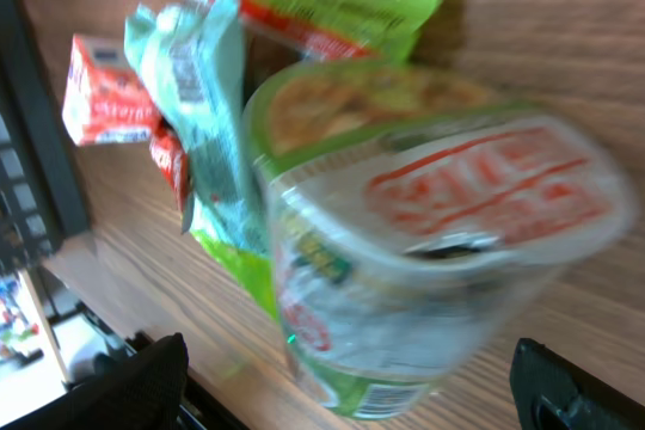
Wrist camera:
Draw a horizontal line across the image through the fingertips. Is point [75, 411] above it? no
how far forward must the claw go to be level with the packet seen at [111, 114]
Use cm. 16.9 centimeters
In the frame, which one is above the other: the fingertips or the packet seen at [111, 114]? the packet seen at [111, 114]
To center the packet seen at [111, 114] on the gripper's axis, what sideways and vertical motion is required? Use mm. left 147 millimeters / up 29 millimeters
